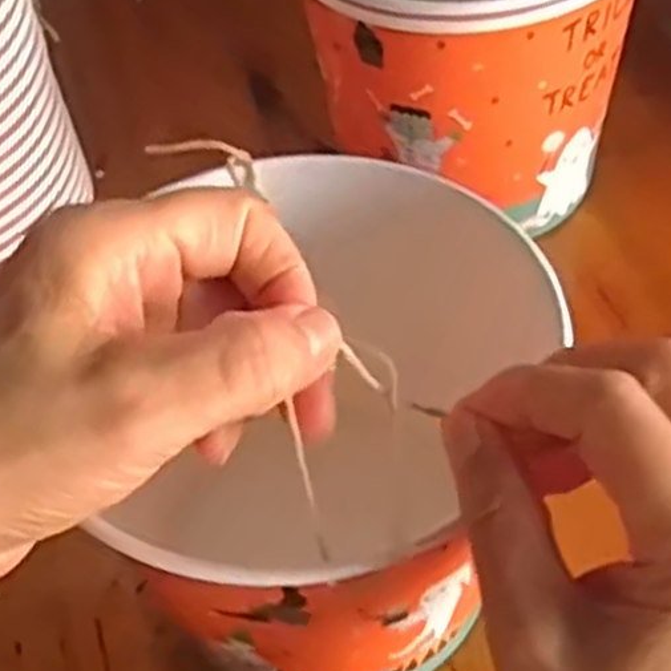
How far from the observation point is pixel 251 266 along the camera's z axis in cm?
24.4

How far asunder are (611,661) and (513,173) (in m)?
0.306

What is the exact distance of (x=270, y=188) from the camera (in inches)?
14.21

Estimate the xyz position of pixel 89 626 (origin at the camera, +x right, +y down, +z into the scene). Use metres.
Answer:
(-0.098, 0.116, 0.400)

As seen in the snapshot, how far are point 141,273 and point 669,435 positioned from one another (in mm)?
120

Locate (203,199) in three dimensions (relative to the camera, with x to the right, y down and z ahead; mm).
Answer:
(-30, -30, 239)

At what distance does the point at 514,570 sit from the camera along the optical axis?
226 millimetres

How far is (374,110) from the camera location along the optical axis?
1.539ft

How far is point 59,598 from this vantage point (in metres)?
0.410

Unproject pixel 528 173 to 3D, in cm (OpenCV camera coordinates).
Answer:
(9.0, -7.4, 48.5)

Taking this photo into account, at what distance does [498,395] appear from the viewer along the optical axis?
0.238 m

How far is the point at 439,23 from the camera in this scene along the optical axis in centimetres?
42.1

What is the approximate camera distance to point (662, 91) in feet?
1.911

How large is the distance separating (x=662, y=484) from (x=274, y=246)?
4.08 inches

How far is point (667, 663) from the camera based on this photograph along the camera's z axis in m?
0.207
